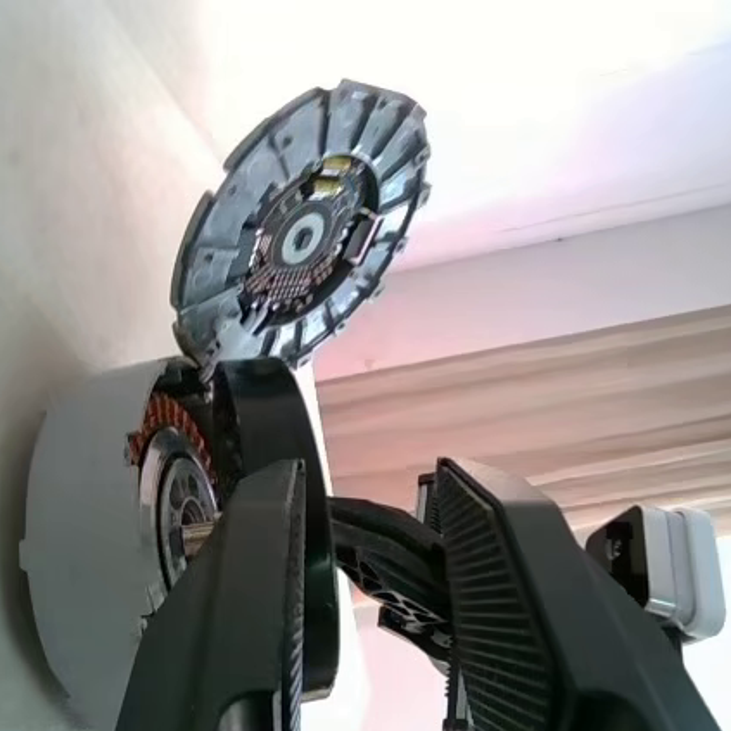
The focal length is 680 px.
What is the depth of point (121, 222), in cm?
24.5
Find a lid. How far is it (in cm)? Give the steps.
Pixel: (292, 242)
Opposite edges: (223, 360), (380, 88)
Size in the image = sqrt((380 - 223)^2 + (360 - 88)^2) = 314 px
Physical size: about 7.8 cm
Depth = focal length * physical size / size in the image = 680 * 7.8 / 314 = 16.9 cm
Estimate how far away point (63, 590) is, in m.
0.13
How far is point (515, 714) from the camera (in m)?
0.07
